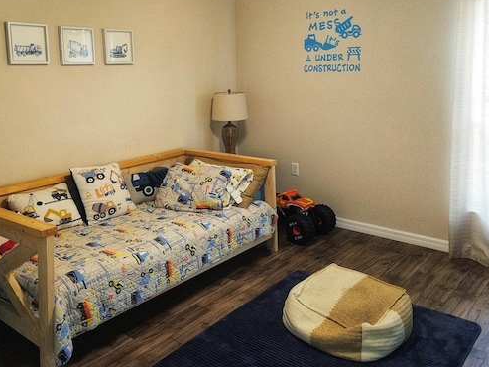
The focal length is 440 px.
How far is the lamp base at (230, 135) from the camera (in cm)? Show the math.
Opposite edges: (229, 121), (229, 153)
Real size ≈ 31.5 cm
Apparent size = 153 - 121 = 32 px
Distance = focal length × real size / apparent size = 440 × 31.5 / 32 = 433.1 cm
